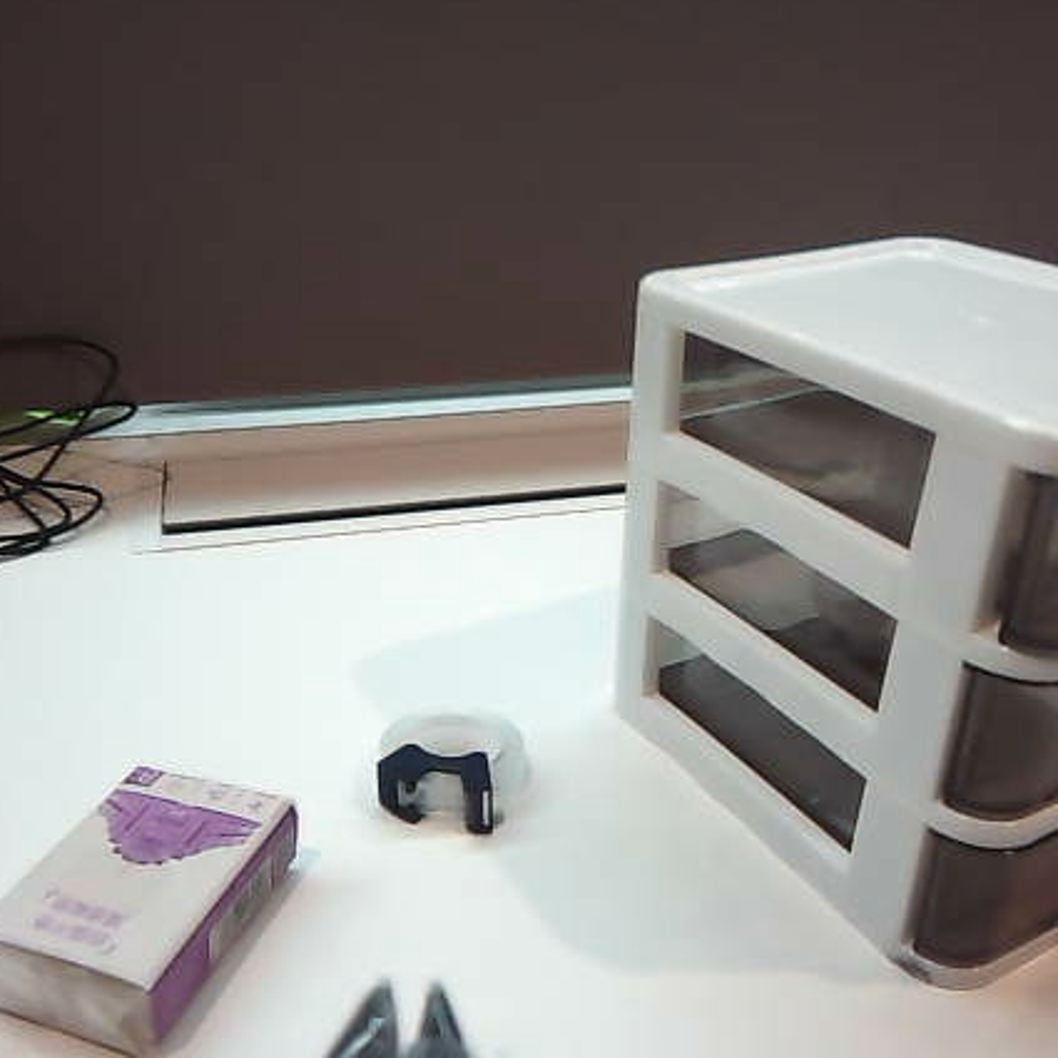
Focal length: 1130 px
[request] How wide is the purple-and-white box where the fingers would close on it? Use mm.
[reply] Roughly 55 mm.
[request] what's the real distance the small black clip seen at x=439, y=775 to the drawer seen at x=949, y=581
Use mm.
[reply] Roughly 169 mm.
